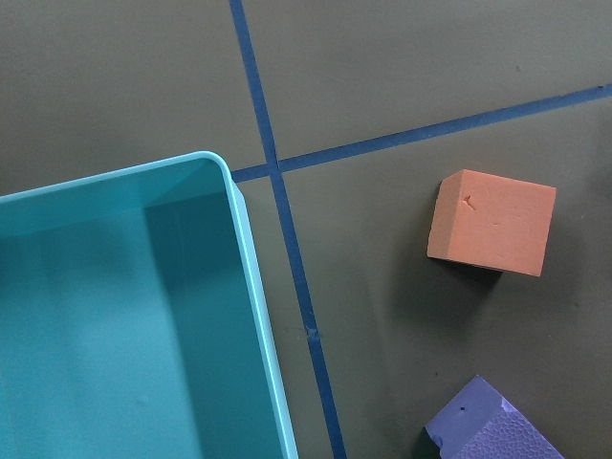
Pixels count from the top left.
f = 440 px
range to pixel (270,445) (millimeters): 355
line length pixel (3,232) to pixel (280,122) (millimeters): 239
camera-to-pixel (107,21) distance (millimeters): 361
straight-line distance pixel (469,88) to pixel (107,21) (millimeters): 297
